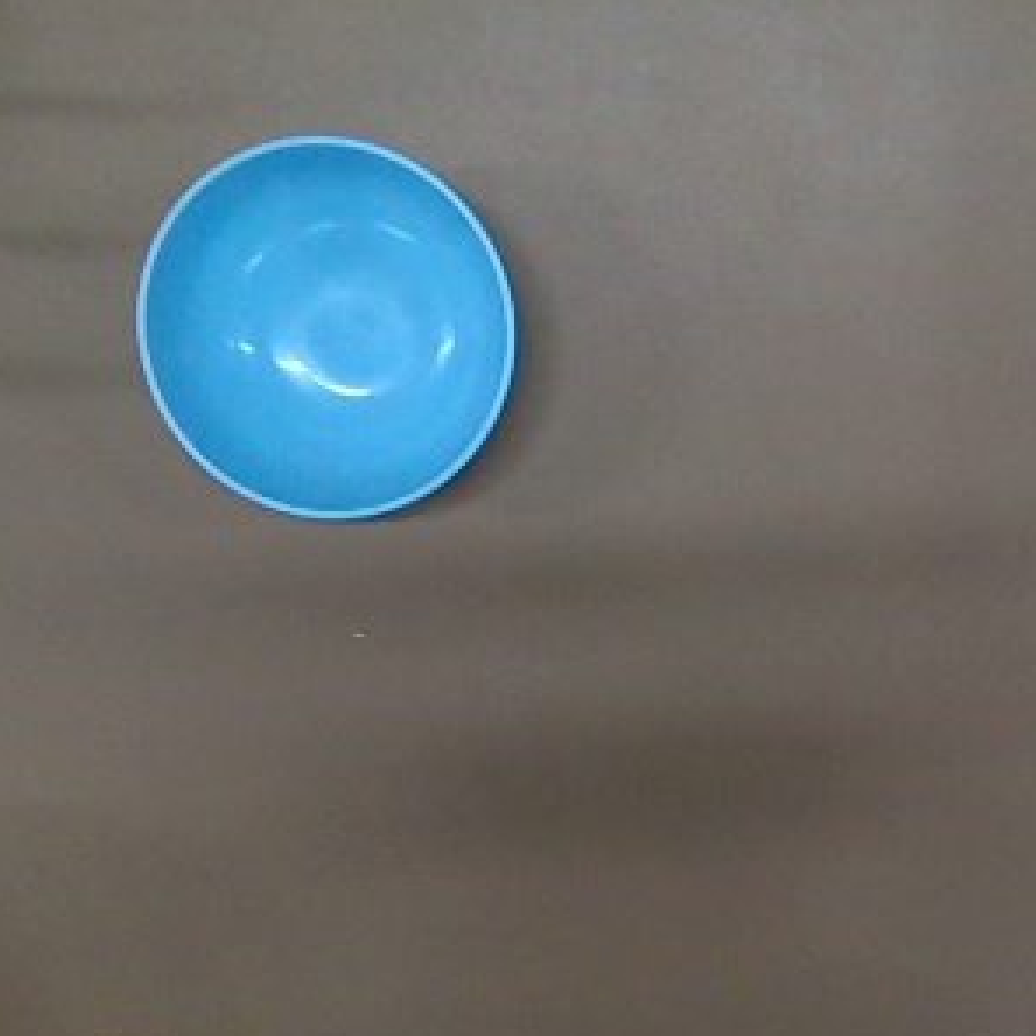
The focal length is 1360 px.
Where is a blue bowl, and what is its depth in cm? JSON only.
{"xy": [323, 288], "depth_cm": 51.4}
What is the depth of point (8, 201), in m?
0.52
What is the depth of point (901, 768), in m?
0.57
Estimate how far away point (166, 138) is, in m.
0.51
